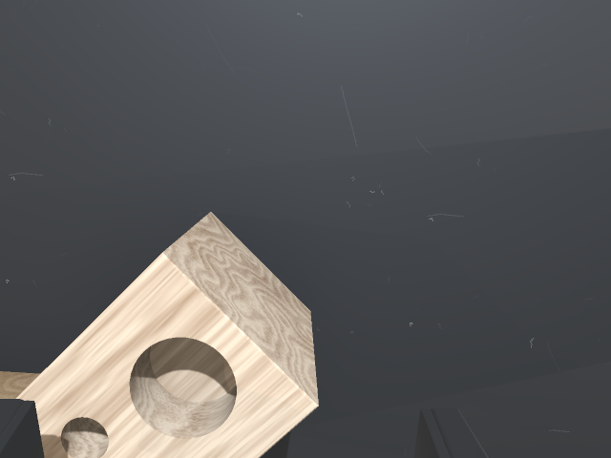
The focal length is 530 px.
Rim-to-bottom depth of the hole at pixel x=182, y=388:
20 millimetres
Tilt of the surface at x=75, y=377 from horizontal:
0 deg
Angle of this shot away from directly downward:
10 deg
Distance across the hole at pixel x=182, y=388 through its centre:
29 millimetres
